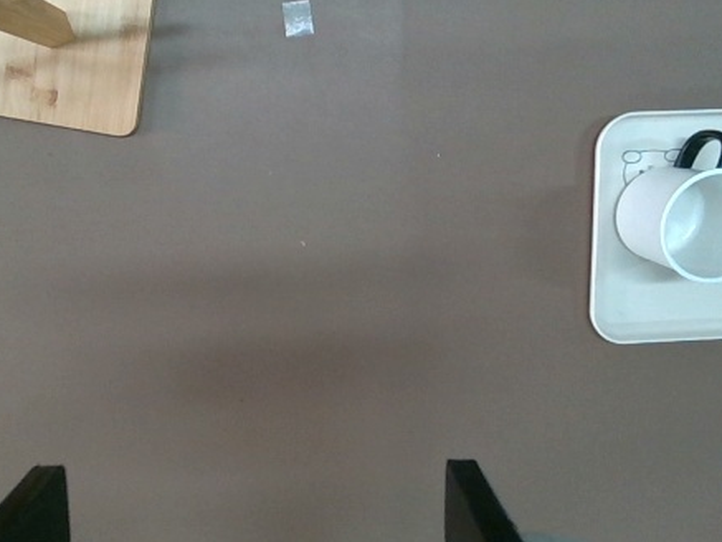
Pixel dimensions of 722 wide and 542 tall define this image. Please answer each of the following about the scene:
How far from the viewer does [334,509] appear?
25.63 inches

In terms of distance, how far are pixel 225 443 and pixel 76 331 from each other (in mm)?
178

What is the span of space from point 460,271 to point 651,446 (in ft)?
0.90

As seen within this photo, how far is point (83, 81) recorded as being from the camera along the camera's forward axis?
1.729ft

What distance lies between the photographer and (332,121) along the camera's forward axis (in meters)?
0.57

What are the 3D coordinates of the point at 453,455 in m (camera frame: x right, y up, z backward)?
(0.090, -0.181, -0.654)

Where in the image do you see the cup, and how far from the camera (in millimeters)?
(701, 220), 634 millimeters

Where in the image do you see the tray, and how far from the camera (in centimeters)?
(627, 311), 64.2 centimeters

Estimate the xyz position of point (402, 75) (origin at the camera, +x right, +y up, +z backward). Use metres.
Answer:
(0.036, 0.175, -0.567)

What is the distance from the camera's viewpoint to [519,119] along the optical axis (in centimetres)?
59.0

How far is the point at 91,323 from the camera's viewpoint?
57.8 cm

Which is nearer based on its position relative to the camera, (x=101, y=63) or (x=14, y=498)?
(x=14, y=498)

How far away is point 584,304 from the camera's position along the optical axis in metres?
0.64

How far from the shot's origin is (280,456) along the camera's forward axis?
2.070ft

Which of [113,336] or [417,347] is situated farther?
[417,347]

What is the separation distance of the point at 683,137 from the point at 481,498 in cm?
57.8

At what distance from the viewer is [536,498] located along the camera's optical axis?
67.6cm

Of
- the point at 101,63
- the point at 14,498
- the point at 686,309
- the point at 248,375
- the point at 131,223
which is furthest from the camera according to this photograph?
the point at 686,309

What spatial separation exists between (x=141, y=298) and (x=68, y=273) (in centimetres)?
7.0
